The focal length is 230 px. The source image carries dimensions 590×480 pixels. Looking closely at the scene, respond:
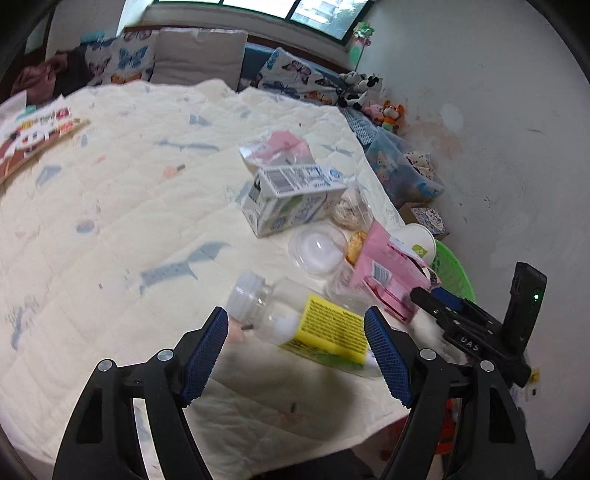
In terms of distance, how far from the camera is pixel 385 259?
0.776ft

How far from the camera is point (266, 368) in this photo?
172mm

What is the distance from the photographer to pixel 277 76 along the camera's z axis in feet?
3.830

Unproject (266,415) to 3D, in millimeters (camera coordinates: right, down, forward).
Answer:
(-22, 132, 148)

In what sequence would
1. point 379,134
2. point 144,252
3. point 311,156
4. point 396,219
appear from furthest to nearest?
point 379,134
point 396,219
point 311,156
point 144,252

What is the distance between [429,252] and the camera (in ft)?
0.892

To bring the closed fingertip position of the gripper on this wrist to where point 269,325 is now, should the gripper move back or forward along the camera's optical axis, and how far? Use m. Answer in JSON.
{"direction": "forward", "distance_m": 0.023}

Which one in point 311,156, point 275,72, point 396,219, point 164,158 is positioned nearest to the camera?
point 164,158

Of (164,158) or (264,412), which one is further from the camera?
(164,158)

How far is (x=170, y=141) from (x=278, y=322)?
300 millimetres

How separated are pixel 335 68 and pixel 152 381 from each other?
2265mm

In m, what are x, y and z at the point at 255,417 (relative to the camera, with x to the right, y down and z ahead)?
(-0.031, 0.132, 0.144)

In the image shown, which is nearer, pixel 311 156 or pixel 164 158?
pixel 164 158

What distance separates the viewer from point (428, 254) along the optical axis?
27.2 centimetres

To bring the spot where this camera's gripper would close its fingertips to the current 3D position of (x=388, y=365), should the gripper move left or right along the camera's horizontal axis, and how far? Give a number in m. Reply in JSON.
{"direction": "right", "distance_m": 0.039}

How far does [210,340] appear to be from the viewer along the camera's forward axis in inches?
3.48

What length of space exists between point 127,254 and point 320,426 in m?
0.235

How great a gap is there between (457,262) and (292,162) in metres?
0.530

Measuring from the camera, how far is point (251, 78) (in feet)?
3.906

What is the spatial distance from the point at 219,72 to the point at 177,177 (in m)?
1.320

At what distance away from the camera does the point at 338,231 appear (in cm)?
30.4

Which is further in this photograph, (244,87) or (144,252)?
(244,87)

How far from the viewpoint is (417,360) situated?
0.068 m

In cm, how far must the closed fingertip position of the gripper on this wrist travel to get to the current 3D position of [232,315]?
6.2

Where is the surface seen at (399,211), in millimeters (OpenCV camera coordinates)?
(496, -185, 973)

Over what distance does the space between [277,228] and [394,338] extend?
0.185 m

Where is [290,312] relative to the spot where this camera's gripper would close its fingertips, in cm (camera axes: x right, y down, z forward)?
(-0.2, 0.8, 2.5)
